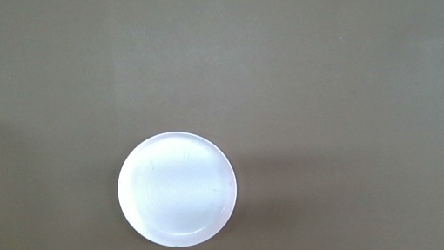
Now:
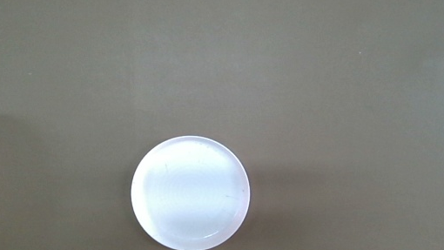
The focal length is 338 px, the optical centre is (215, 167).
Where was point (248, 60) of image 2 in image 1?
[227, 52]
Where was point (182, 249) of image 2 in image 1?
[172, 245]
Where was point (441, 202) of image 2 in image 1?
[431, 184]
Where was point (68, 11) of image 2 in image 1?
[43, 13]
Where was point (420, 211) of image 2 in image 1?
[410, 194]
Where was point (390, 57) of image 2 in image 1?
[372, 41]
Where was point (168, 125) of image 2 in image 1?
[151, 123]
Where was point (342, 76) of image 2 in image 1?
[324, 62]
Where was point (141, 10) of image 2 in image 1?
[116, 8]
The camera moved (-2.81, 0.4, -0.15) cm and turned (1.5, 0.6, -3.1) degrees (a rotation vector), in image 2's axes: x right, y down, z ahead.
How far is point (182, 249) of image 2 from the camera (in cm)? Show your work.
Same point in image 1: (172, 245)
Lens distortion: small
With the camera's turn undone = (172, 245) rotated by (-1.5, -0.6, 3.1) degrees = (164, 252)
Disparity in x = 164 - 182 = -18 px
Pixels from centre = 164 - 215 = -51 px
Depth = (focal length × move right - pixels from centre × move ahead) / disparity = (338 × (-2.81) - (-51) × (-0.15)) / (-18) = (-949.78 - 7.65) / (-18) = -957.43 / (-18) = 53.2 cm
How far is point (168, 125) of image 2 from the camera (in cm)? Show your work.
Same point in image 1: (151, 123)
Lens distortion: small
With the camera's turn undone = (151, 123) rotated by (-1.5, -0.6, 3.1) degrees = (150, 128)
Disparity in x = 150 - 168 = -18 px
Pixels from centre = 150 - 215 = -65 px
Depth = (focal length × move right - pixels from centre × move ahead) / disparity = (338 × (-2.81) - (-65) × (-0.15)) / (-18) = (-949.78 - 9.75) / (-18) = -959.53 / (-18) = 53.3 cm
